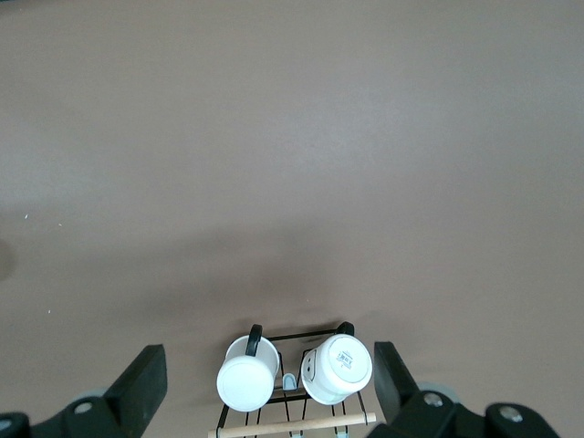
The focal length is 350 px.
How far is the cup located at (246, 376) from me, looking through this camera? In cm, please. Number only.
Answer: 52.3
Could you tell me whether the cup located at (246, 376) would fit into a gap 10 cm wide? (Y/N)
Answer: Y
Please, the length of the cup located at (246, 376)? In cm, please. Number only.
Answer: 11.3
